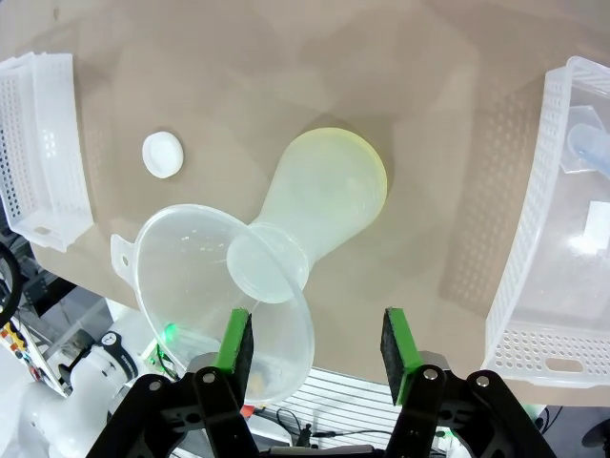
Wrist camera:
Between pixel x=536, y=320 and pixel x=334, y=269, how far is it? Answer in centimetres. 24.3cm
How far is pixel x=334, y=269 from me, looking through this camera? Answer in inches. 14.7in
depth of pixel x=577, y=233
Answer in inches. 10.7in
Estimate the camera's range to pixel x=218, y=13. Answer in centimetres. 28.5cm
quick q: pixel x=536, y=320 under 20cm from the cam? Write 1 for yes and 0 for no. 0
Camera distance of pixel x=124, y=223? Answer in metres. 0.450m
